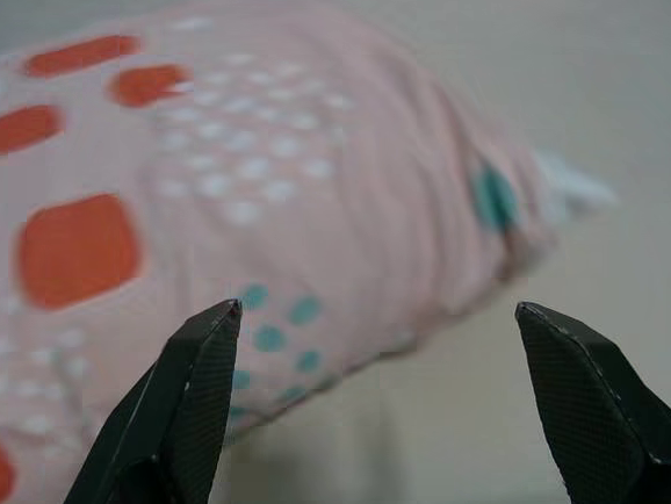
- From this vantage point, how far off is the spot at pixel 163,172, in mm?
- Maybe 258 mm.
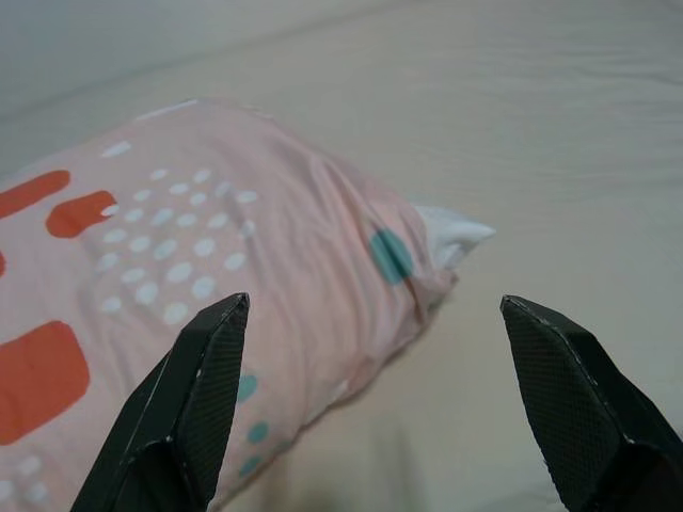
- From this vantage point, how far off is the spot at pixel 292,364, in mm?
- Maybe 265 mm.
